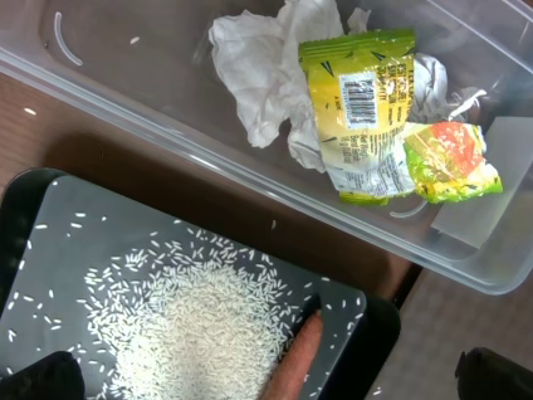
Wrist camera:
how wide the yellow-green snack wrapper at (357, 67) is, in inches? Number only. 2.0
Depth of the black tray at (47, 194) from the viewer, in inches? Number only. 10.5
